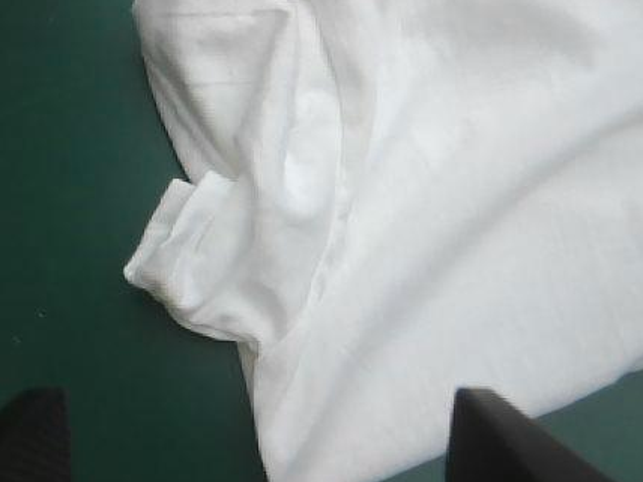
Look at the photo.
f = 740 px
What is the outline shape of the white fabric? The white fabric has an irregular outline.
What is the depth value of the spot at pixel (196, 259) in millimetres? 280mm
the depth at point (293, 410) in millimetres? 290mm
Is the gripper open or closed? The gripper is open, with its two dark fingers apart.
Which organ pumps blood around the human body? The heart pumps blood around the human body.
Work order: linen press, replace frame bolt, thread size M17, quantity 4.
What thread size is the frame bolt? The frame bolt's thread size is M17.
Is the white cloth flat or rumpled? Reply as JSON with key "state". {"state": "rumpled"}
